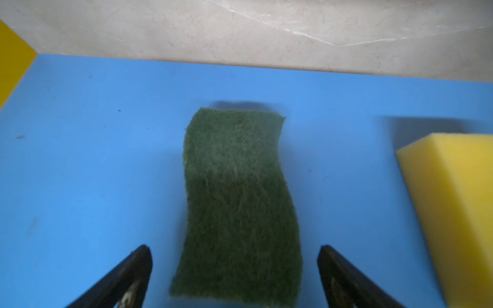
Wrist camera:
Within the camera frame, is the yellow sponge at 432,171 situated up or down from the dark-green sponge at 242,262?
Up
If the gripper stays put, does the yellow sponge at 432,171 need to shift left to align with it?
Yes
In relation to the yellow sponge at 432,171, is the dark-green sponge at 242,262 right or left in the image?
Left
